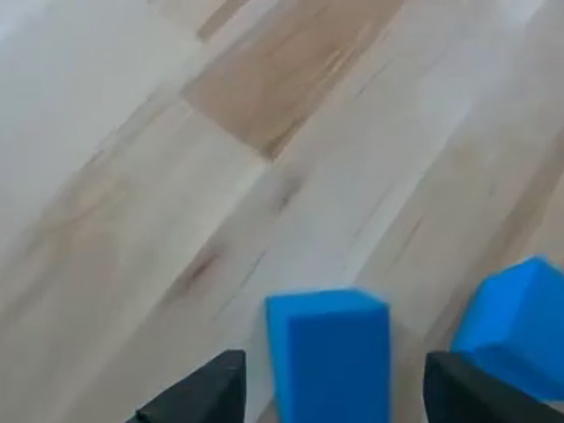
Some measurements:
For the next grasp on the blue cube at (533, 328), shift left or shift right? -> Right.
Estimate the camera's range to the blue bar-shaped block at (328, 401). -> 5.5 inches.
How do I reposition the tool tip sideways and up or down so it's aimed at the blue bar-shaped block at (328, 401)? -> Left 0.1 inches; down 0.8 inches.
